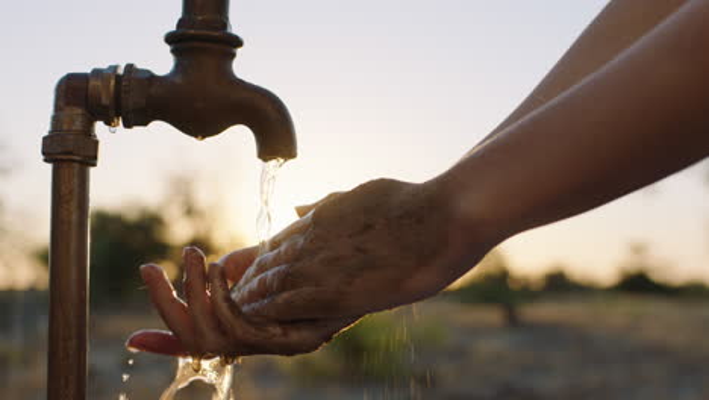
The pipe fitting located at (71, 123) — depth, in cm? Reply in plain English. I'd say 82.1 centimetres.
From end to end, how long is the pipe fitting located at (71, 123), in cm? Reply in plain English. About 6.0 centimetres.
